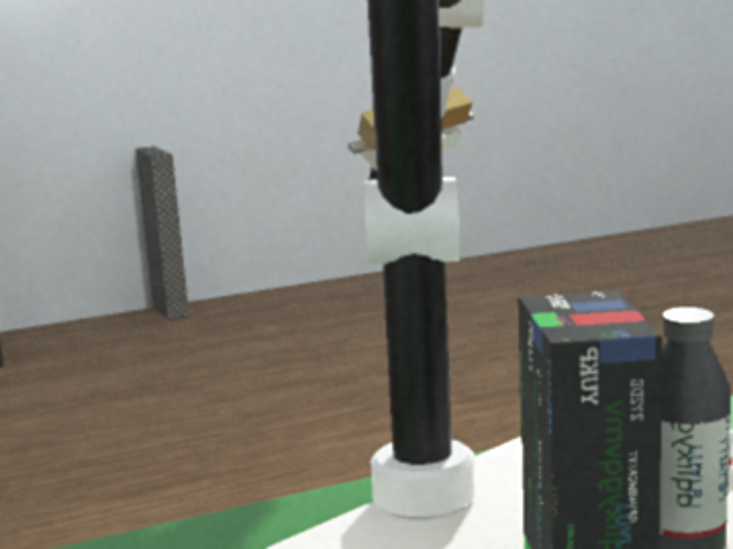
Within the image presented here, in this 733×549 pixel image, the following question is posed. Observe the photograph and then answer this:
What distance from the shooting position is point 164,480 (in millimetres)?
2642

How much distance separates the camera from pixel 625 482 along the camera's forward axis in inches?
27.24

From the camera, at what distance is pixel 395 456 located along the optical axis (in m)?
0.88

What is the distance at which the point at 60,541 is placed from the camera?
2.39 m

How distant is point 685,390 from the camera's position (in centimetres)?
75.9

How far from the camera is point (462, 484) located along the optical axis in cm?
86.9

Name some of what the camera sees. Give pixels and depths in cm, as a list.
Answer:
- bottle [693, 439]: 76.2 cm

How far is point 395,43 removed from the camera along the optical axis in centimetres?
76.6
